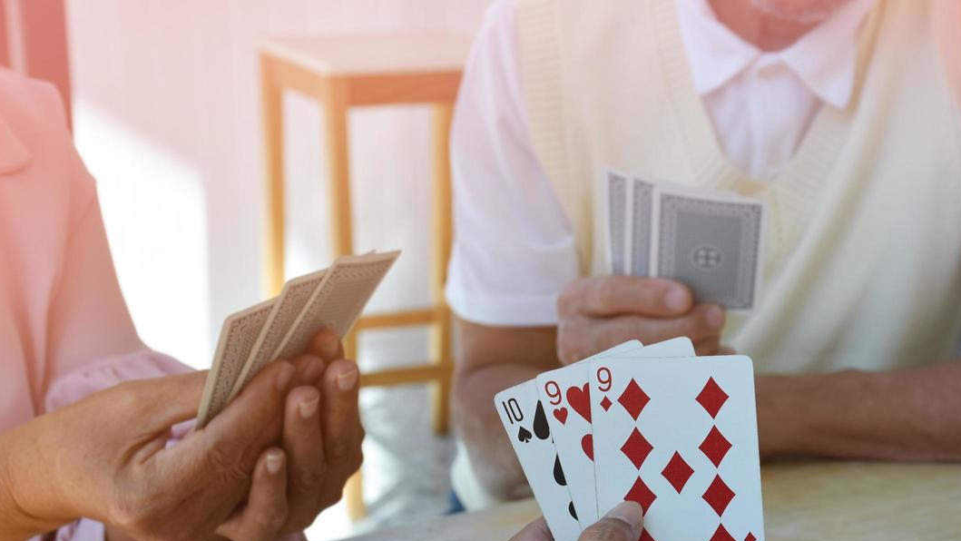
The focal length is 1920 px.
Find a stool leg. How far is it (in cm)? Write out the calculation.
Position in the image: (344, 235)
Opposite edges: (336, 79), (356, 519)
Size in the image = sqrt((356 - 336)^2 + (519 - 79)^2) = 440 px
Actual size ≈ 61.0 cm
Distance = focal length * actual size / size in the image = 1920 * 61.0 / 440 = 266.2 cm
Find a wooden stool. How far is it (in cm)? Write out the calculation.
Position in the image: (348, 91)
Opposite edges: (348, 34), (364, 515)
Size in the image = sqrt((364 - 348)^2 + (515 - 34)^2) = 481 px
Actual size ≈ 67.0 cm
Distance = focal length * actual size / size in the image = 1920 * 67.0 / 481 = 267.4 cm
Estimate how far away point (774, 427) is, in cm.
144.1
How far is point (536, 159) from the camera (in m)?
1.63
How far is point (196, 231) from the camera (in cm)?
312.5
